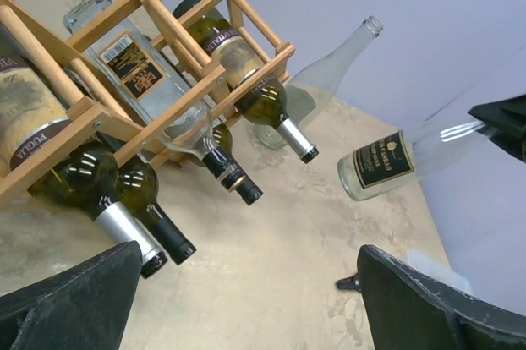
- How wide should I open the fingers to get around the matt black label at <382, 162>?
- around 7.9 centimeters
- The wine rack at <161, 14> to the matt black label at <382, 162>, how far?
- around 35.6 centimeters
- Guess how far the wine rack at <161, 14> is from the lens.
- around 38.3 centimeters
- Find which of the wine bottle at <4, 99> and the matt black label at <382, 162> lies farther from the camera.
- the matt black label
